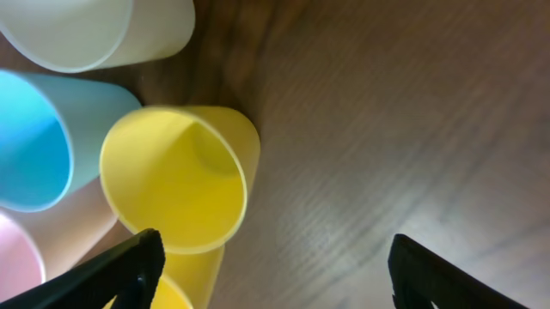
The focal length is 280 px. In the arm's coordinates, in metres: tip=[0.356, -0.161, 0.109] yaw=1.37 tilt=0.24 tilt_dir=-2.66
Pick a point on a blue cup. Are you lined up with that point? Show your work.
Blue cup: pixel (60, 111)
Going straight down, the gripper lands at: (297, 162)
Offset right in the image ≈ -0.115 m
Offset up in the image ≈ 0.044 m
Image right, in the arm's axes = (cos(yaw), sin(yaw)) = (cos(1.37), sin(1.37)) = (0.199, 0.980)
Image up, in the arm's axes = (-sin(yaw), cos(yaw)) = (-0.980, 0.199)
Move = offset right × image right + offset up × image up = -0.115 × (0.199, 0.980) + 0.044 × (-0.980, 0.199) = (-0.066, -0.104) m
Target = tip + move = (0.356, -0.161) + (-0.066, -0.104) = (0.290, -0.265) m
Length of the move = √((-0.066)² + (-0.104)²) = 0.123 m
Lined up (within 0.02 m)? 0.123 ≥ 0.02, so no
